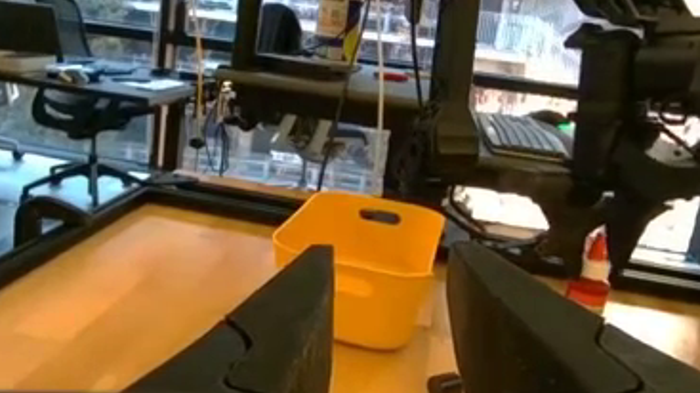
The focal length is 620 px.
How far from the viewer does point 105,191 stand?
2.994 meters

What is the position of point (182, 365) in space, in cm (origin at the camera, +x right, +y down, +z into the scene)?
(-1.7, 1.7, 6.4)

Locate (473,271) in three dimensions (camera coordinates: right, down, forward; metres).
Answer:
(0.018, 0.011, 0.091)

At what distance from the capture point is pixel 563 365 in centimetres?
6.4

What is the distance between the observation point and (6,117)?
3343 millimetres

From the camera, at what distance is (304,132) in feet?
4.237

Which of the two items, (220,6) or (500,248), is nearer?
(500,248)

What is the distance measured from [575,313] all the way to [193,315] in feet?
1.650

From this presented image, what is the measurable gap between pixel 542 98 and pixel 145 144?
197.6 cm

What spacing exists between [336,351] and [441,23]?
40.5cm

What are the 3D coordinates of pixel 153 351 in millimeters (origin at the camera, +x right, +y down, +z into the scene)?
(-152, 120, 479)

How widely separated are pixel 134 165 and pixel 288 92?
2.338 meters

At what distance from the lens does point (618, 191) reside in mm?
548

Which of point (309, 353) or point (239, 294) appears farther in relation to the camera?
point (239, 294)

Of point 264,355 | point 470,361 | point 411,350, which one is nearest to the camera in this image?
point 264,355

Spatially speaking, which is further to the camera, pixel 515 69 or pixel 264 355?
pixel 515 69

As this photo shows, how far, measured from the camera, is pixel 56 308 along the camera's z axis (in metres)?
0.517

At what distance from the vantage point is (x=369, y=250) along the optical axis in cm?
70.3

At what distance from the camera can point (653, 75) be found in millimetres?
495

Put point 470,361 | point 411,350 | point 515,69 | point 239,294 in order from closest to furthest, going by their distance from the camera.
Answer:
point 470,361, point 411,350, point 239,294, point 515,69

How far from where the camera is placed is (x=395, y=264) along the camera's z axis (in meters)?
0.697

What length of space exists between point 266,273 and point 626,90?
0.382 m

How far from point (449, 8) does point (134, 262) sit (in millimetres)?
448
